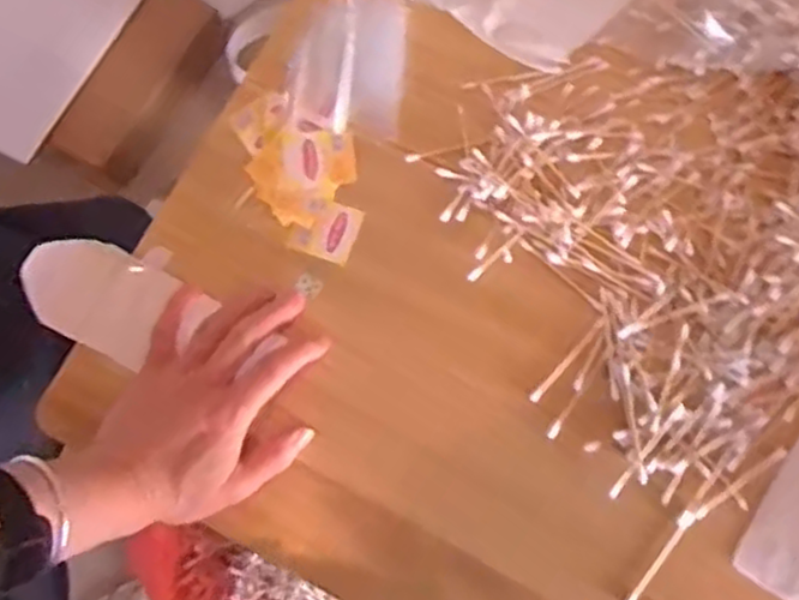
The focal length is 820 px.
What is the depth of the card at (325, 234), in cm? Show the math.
Edge pixels: (288, 231), (349, 254)
Actual size ≈ 4.6 cm
Apparent size = √((349 - 288)² + (254 - 231)²) = 65 px
Distance = focal length · actual size / apparent size = 820 · 4.6 / 65 = 58.0 cm
